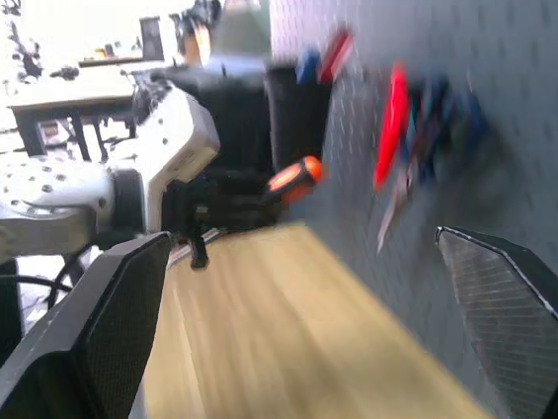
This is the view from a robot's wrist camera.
- range to the spot at pixel (433, 269) (meters): 0.36
- dist the spot at pixel (125, 208) to the spot at pixel (365, 240) (meters): 0.30
- the spot at pixel (414, 291) observed depth (meters): 0.40
- viewer distance to the spot at pixel (125, 208) (meters): 0.27
- the spot at pixel (414, 291)–the spot at pixel (260, 418) distance (meters): 0.20
